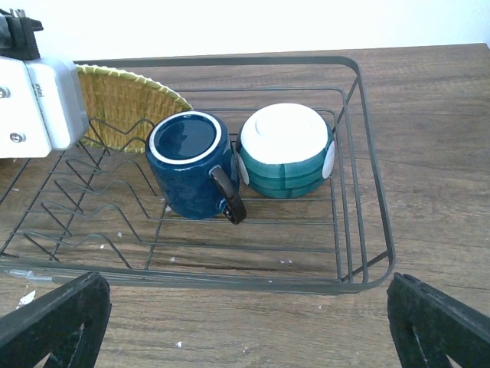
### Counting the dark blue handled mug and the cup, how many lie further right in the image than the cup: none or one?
None

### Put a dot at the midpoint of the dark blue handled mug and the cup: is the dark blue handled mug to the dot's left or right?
Left

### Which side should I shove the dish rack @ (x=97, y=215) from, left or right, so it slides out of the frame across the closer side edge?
Right

